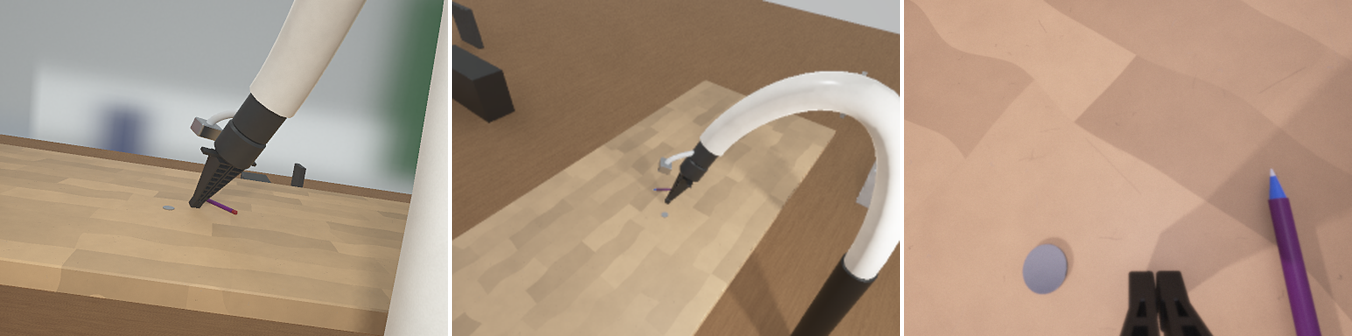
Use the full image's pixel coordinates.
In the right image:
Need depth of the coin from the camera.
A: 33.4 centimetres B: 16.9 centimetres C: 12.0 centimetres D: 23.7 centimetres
C
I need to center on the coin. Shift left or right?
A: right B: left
B
